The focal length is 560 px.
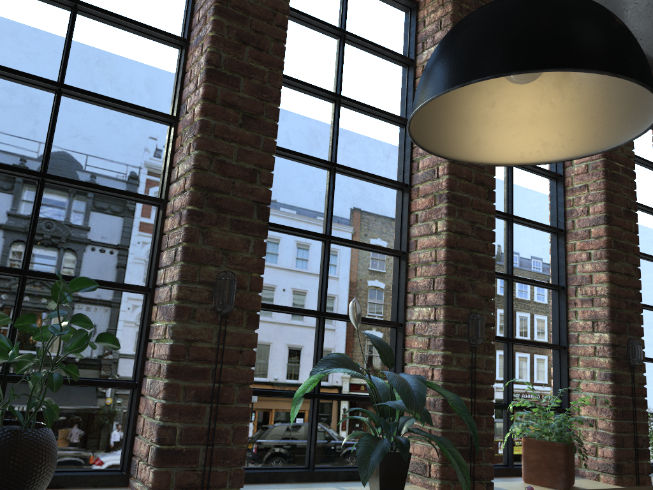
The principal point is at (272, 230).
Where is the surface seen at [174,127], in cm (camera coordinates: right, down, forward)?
(-39, -41, 221)

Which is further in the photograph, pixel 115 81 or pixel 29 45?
pixel 115 81

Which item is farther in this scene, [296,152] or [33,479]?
[296,152]

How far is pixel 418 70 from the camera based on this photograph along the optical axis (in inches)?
114

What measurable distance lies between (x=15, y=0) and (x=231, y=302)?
1338 millimetres

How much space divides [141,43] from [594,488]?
9.56ft

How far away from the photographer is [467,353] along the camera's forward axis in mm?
2459

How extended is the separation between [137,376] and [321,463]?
89cm

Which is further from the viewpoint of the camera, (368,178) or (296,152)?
(368,178)

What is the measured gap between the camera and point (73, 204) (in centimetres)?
202

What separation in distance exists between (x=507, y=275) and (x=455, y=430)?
3.39 ft

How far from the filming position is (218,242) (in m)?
1.96

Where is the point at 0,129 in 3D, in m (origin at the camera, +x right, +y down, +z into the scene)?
(-0.94, -0.35, 1.94)

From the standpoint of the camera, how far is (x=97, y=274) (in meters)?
2.03

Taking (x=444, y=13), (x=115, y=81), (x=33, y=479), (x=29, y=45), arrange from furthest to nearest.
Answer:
1. (x=444, y=13)
2. (x=115, y=81)
3. (x=29, y=45)
4. (x=33, y=479)

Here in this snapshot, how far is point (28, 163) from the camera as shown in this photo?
1965 millimetres

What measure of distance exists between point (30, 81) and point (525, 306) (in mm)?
2714

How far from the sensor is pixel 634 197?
3.30 metres

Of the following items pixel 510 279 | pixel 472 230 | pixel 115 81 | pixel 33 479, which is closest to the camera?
pixel 33 479

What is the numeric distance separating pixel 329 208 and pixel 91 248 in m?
1.07

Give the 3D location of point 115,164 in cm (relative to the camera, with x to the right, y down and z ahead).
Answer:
(-59, -25, 212)

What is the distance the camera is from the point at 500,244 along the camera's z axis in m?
3.11

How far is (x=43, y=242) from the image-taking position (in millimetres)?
1950
